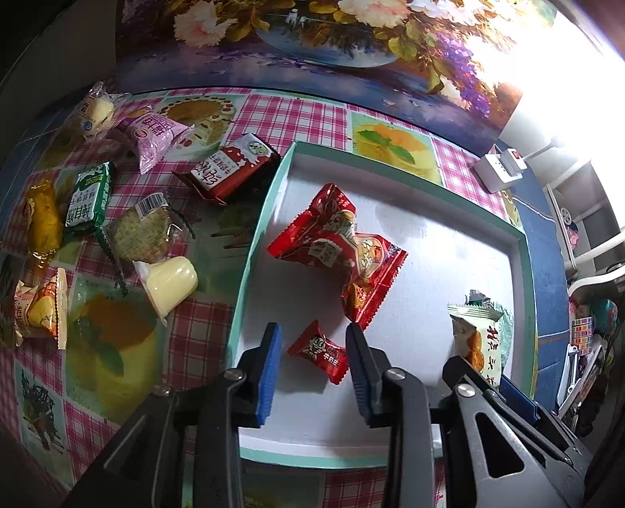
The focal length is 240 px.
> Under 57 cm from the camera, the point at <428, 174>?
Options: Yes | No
Yes
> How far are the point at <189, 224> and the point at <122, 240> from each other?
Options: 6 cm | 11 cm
6 cm
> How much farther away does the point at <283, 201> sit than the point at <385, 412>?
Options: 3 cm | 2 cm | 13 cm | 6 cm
13 cm
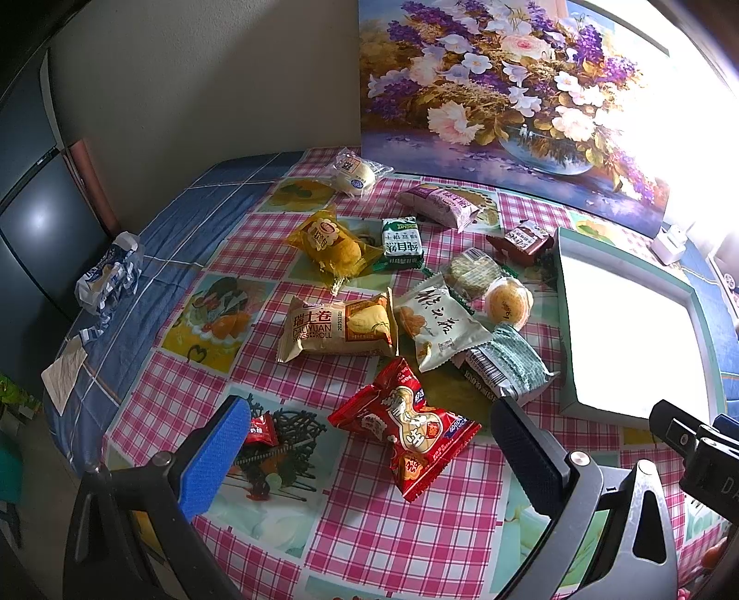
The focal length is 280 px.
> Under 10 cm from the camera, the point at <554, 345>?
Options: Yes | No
No
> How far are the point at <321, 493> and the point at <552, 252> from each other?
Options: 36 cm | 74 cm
36 cm
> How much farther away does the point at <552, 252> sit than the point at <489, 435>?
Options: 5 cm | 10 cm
10 cm
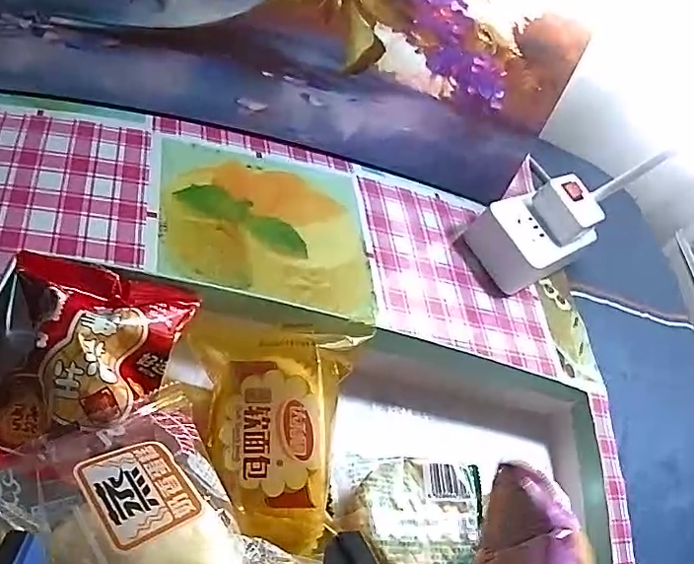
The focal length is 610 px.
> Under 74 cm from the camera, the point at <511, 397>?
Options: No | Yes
Yes
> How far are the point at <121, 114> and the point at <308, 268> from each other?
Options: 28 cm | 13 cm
13 cm
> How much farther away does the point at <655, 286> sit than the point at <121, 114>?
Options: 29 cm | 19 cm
19 cm
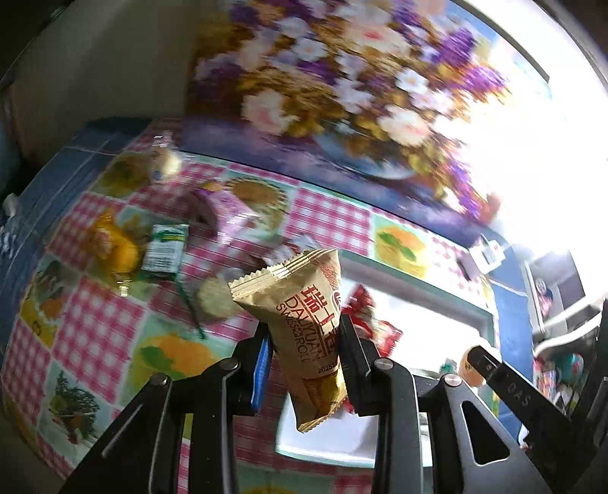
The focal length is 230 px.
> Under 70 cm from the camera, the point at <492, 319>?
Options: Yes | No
Yes
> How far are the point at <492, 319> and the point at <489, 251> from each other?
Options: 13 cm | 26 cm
13 cm
